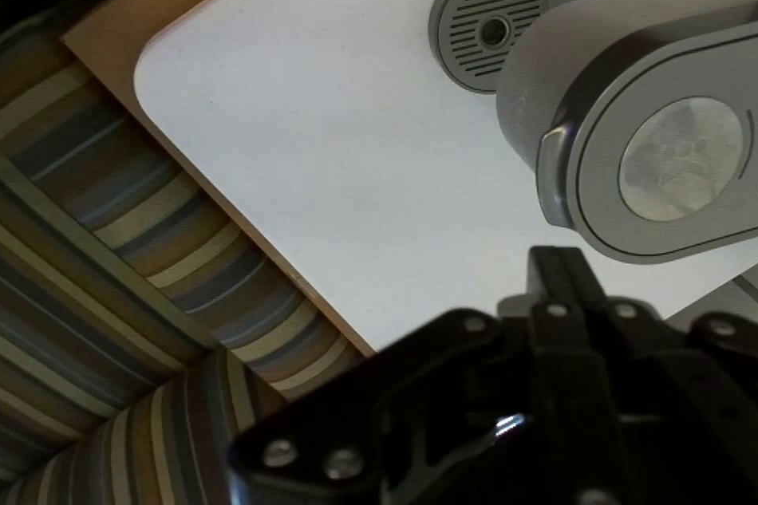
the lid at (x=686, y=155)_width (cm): 6.1
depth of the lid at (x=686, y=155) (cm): 26.5
